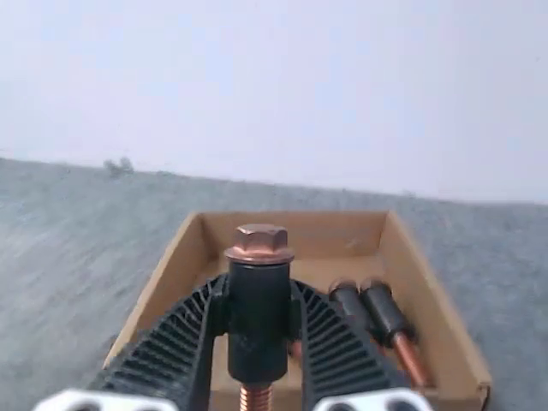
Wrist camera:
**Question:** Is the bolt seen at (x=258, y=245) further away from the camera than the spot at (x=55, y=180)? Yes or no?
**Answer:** no

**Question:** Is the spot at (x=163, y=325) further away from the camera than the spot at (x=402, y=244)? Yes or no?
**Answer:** no

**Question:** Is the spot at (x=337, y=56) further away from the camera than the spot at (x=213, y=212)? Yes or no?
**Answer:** yes

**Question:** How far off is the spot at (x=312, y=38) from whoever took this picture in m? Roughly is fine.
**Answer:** 0.37 metres

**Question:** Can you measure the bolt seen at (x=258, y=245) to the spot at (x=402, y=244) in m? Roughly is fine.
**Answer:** 0.17 metres

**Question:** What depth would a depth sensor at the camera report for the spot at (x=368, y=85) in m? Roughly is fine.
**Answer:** 0.38 metres

